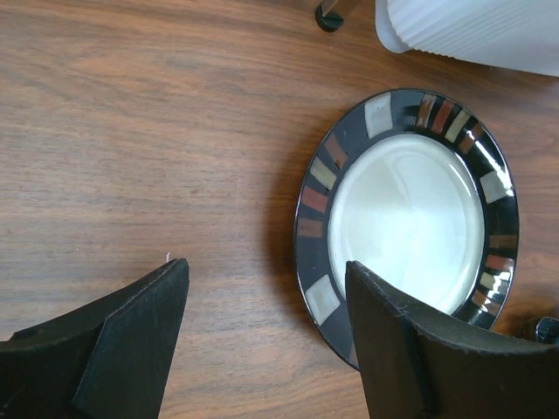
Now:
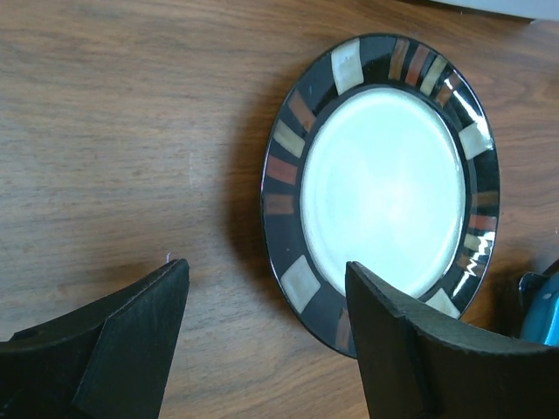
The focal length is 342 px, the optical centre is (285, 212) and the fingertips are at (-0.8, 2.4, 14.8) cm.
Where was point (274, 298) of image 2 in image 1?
[298, 312]
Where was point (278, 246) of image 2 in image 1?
[305, 264]
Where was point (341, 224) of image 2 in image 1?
[363, 251]
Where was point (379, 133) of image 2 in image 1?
[404, 173]
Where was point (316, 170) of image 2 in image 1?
[345, 202]
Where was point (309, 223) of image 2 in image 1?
[335, 248]
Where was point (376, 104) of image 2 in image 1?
[402, 148]
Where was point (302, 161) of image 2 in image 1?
[333, 192]
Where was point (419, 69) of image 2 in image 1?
[445, 120]
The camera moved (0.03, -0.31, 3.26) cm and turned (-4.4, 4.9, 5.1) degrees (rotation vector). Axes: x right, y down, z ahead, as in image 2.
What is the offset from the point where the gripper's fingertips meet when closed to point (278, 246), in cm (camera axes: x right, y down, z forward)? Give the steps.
Match in image 1: (305, 264)
Lens distortion: small
Corrected for the turn = (305, 264) rotated by (4.4, -4.9, -5.1) degrees = (279, 237)
Shift in y = 237 − 246 = -9 px, too small to triangulate
Depth by eye ≈ 19.0 cm
Right of the camera = (x − centre x) × depth ÷ focal length = (278 − 285) × 19.0 ÷ 342 = -0.4 cm
Down from the camera = (y − centre y) × depth ÷ focal length = (246 − 212) × 19.0 ÷ 342 = 1.9 cm
From the fingertips = (right, down, depth) − fingertips = (-0.4, 1.9, 19.0) − (-0.8, 2.4, 14.8) = (0.4, -0.5, 4.2) cm
Between the fingers? no
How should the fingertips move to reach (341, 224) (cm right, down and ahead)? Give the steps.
Match in image 1: (363, 251)
Lens distortion: small
Corrected for the turn = (363, 251) rotated by (4.4, -4.9, -5.1) degrees = (334, 219)
Shift in x = 334 − 341 = -7 px, too small to triangulate
Depth by eye ≈ 22.9 cm
Right of the camera = (x − centre x) × depth ÷ focal length = (341 − 285) × 22.9 ÷ 342 = 3.7 cm
Down from the camera = (y − centre y) × depth ÷ focal length = (224 − 212) × 22.9 ÷ 342 = 0.8 cm
From the fingertips = (right, down, depth) − fingertips = (3.7, 0.8, 22.9) − (-0.8, 2.4, 14.8) = (4.5, -1.6, 8.1) cm
Between the fingers? no
